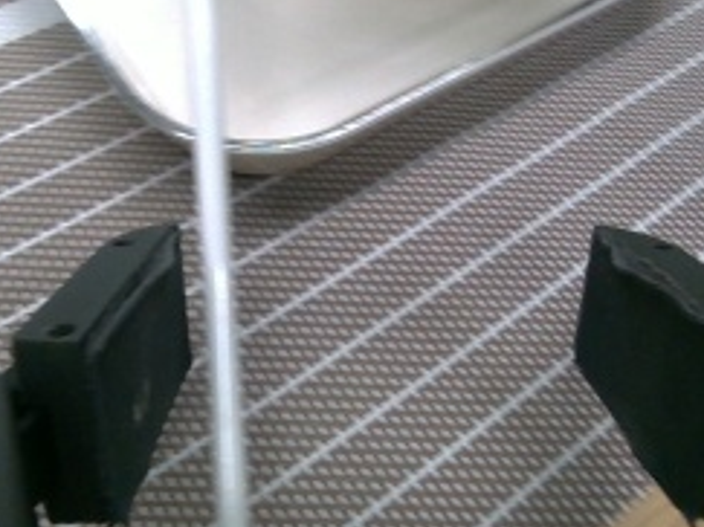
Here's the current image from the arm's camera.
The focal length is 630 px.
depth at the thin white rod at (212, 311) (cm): 11
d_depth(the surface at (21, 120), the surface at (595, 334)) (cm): 3
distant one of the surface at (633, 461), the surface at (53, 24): surface at (53, 24)
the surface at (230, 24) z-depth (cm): 15
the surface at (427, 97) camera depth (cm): 12
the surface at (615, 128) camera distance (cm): 15
